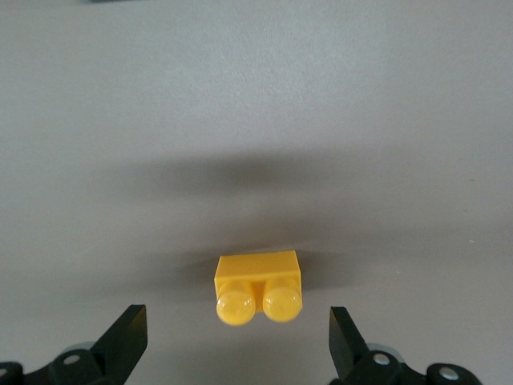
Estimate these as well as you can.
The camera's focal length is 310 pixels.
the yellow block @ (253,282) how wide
6.0 cm
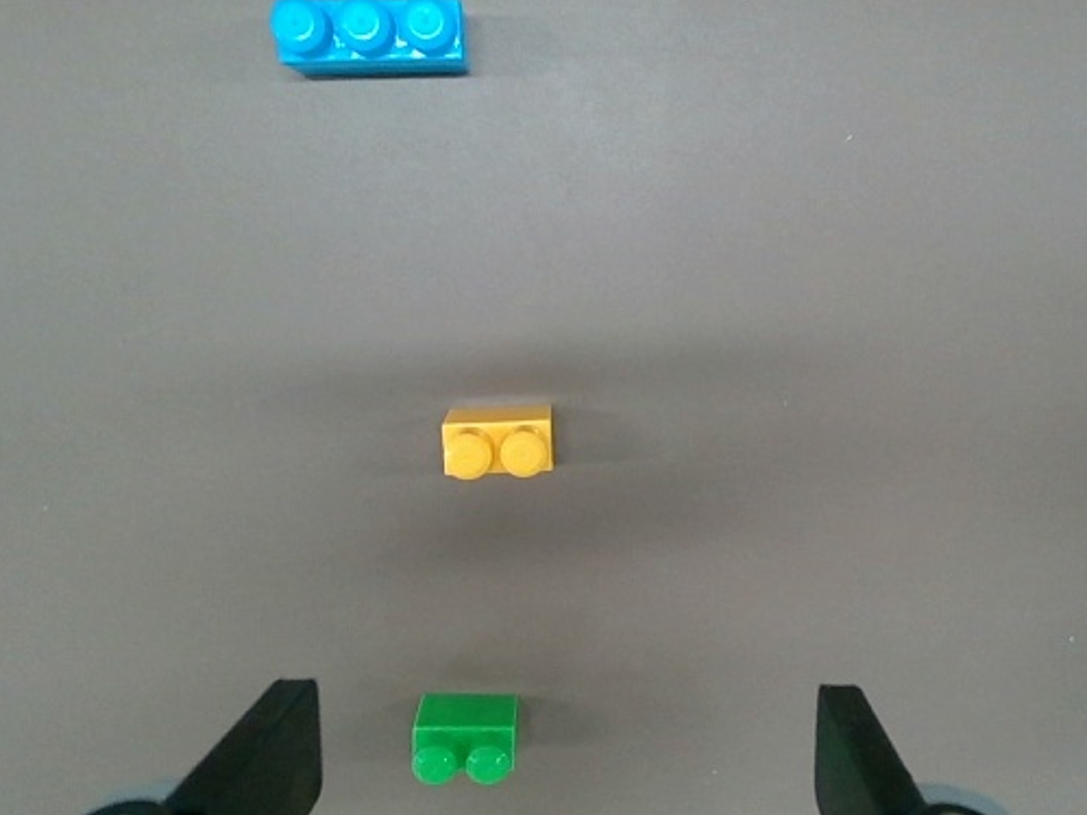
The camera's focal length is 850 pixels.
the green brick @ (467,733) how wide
6.3 cm
